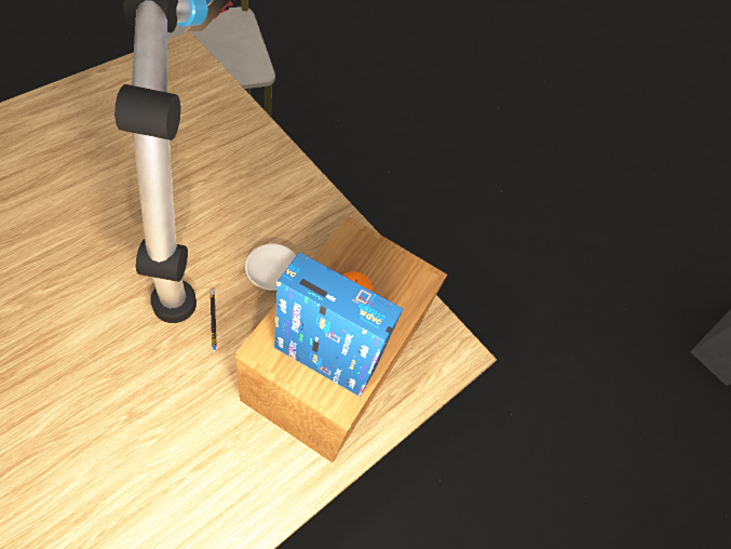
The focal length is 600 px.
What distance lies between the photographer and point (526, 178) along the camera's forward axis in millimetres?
2746

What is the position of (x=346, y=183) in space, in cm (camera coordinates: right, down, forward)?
(-8.4, -39.5, 257.6)

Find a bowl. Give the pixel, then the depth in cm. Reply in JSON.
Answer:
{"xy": [268, 265], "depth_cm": 129.5}

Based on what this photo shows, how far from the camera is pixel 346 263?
3.508 ft

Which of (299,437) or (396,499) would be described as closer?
(299,437)

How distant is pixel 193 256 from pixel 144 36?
1.598 feet

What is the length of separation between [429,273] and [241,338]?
16.10 inches

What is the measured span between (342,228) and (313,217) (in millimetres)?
289

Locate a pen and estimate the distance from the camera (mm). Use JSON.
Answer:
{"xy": [213, 319], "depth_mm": 1209}

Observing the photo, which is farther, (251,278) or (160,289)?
(251,278)

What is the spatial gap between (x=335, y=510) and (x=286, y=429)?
0.928 m

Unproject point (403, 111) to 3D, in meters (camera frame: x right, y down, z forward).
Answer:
(0.180, -0.775, 2.841)

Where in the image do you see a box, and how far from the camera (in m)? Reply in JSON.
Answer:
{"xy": [332, 323], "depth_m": 0.793}

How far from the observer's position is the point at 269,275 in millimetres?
1284

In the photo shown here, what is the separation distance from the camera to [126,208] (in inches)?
51.90

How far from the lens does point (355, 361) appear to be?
850 mm

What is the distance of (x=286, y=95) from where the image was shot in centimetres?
278.0

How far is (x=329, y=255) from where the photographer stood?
1072 millimetres

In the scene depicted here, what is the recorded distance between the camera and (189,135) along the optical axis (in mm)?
1445

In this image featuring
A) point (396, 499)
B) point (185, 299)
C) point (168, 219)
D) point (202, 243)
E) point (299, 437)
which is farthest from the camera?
point (396, 499)
